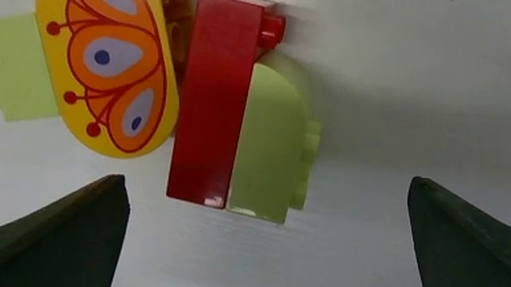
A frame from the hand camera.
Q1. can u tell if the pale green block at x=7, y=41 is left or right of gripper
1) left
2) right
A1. 1

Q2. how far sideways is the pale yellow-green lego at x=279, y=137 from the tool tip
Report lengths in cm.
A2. 0.4 centimetres right

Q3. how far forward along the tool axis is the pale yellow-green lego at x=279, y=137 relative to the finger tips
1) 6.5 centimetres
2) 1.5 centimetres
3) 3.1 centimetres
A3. 2

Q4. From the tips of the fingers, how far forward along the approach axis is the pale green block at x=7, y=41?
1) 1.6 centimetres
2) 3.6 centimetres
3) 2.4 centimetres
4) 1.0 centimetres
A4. 2

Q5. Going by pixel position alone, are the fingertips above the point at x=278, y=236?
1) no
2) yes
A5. 2

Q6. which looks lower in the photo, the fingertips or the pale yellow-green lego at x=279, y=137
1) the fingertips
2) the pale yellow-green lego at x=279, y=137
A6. 1

